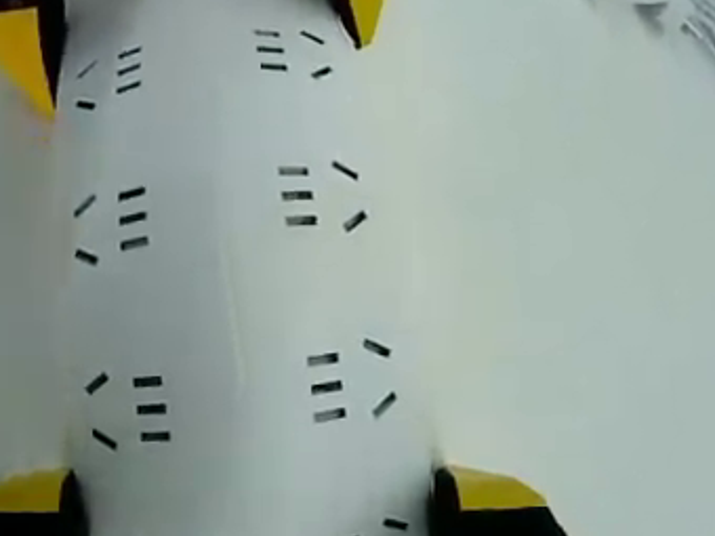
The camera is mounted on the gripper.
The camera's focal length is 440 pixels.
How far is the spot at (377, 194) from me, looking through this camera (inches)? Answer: 4.6 in.
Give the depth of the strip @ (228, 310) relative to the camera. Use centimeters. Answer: 9.4 cm.
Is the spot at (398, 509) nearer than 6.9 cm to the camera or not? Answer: No.
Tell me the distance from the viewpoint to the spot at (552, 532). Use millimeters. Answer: 72 mm.
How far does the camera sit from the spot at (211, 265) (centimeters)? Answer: 9.6 cm.
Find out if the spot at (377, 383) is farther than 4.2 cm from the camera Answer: Yes.
